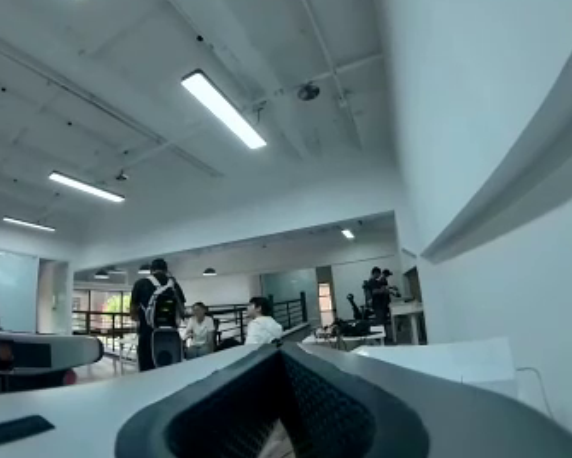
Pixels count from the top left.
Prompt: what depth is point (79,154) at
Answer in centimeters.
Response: 347.1 cm.

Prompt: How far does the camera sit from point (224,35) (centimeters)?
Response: 178.0 cm.

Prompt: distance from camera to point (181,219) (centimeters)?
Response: 449.1 cm.

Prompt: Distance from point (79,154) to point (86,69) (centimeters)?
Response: 208.6 cm.

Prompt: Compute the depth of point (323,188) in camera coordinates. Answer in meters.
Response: 3.593 m.

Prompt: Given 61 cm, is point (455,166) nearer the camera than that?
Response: No.

